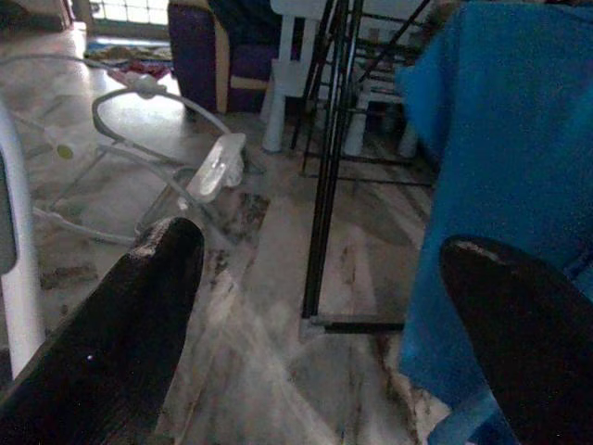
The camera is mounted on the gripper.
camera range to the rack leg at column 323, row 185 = 0.728 meters
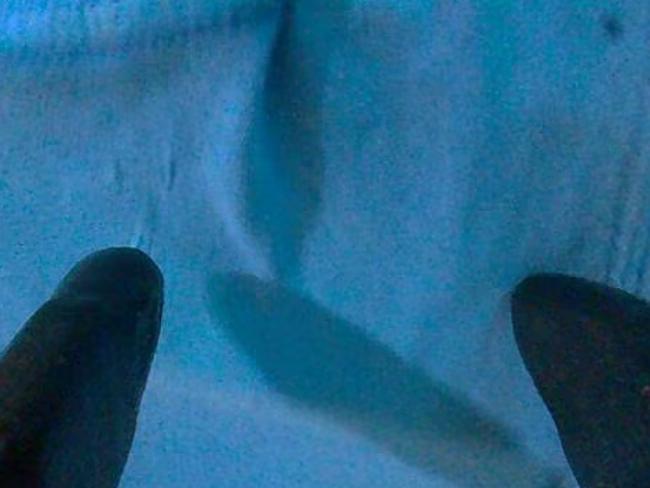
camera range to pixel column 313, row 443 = 0.134 meters
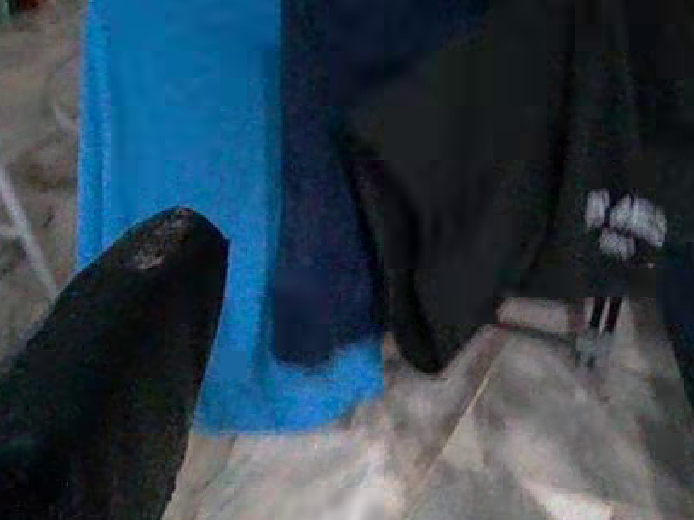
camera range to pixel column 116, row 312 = 0.074 meters
